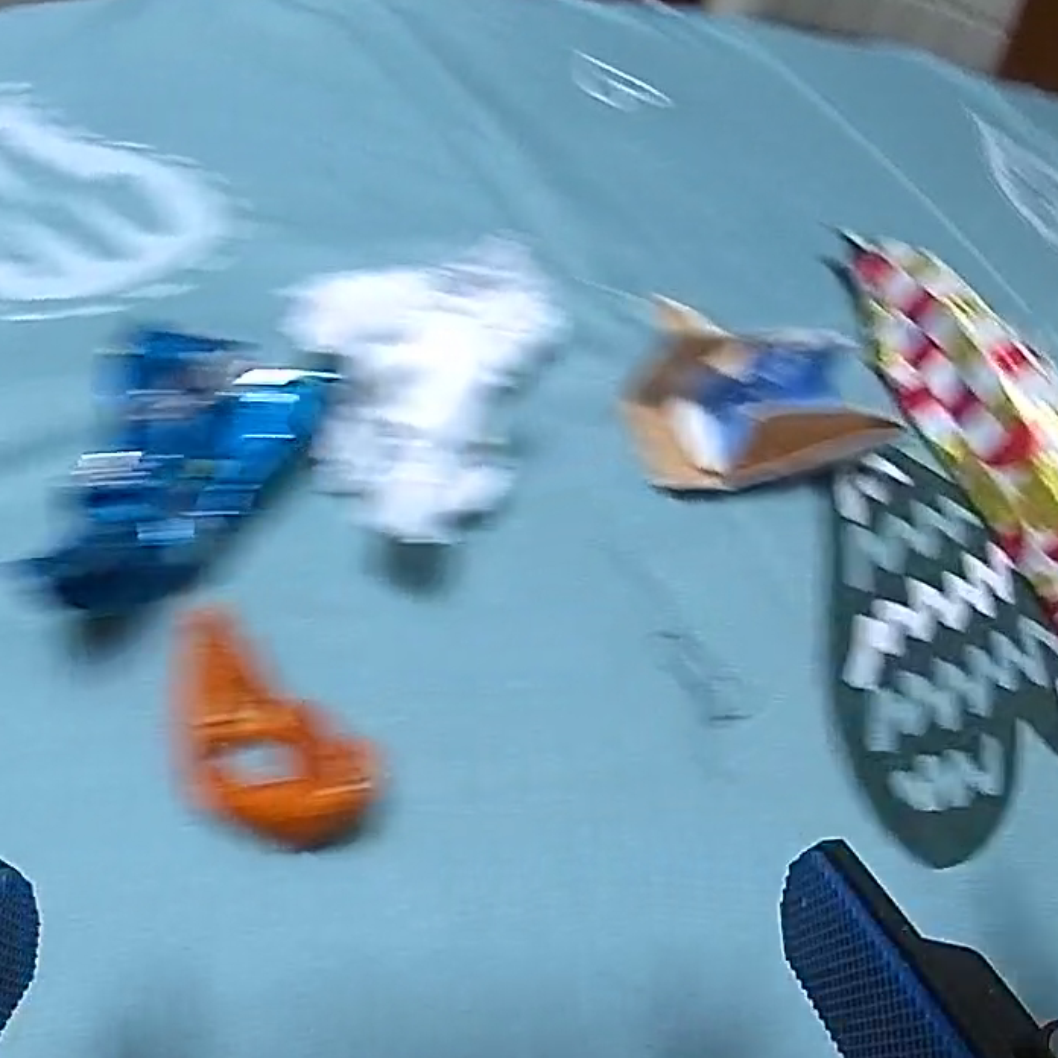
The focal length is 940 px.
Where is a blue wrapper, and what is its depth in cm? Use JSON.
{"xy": [180, 462], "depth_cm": 19.5}
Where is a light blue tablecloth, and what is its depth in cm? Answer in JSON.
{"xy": [482, 137], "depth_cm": 33.2}
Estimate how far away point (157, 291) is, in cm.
25.6
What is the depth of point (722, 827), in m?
0.194
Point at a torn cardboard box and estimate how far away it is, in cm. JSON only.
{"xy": [745, 411], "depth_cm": 25.3}
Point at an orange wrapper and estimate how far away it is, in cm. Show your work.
Location: (266, 738)
Endpoints: (195, 806), (294, 697)
Apparent size = sqrt((294 - 195)^2 + (806 - 697)^2) = 147 px
Real size: about 3.0 cm
Depth = focal length * real size / apparent size = 940 * 3.0 / 147 = 19.2 cm
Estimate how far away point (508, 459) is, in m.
0.241
